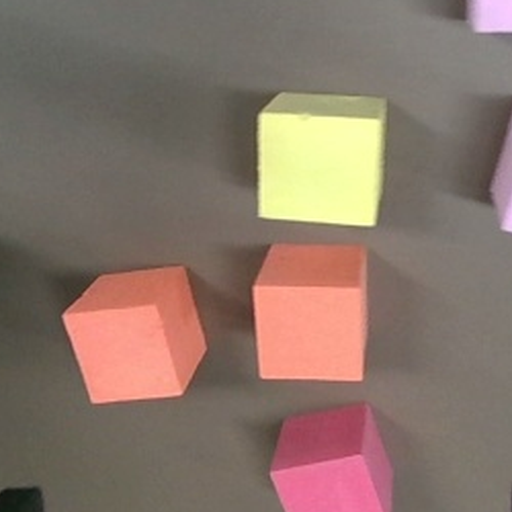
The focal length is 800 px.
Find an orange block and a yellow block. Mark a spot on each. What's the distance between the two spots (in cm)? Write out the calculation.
Orange block: pixel (134, 324), depth ≈ 46.0 cm
Yellow block: pixel (320, 140), depth ≈ 41.4 cm
Gap in the image plane ≈ 15.0 cm
Depth gap = 46.0 - 41.4 = 4.6 cm
Distance = √(gap in the image plane² + depth gap²) = √(15.0² + 4.6²) = 15.7 cm
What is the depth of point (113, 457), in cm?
56.8
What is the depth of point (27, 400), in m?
0.56
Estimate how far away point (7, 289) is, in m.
0.53
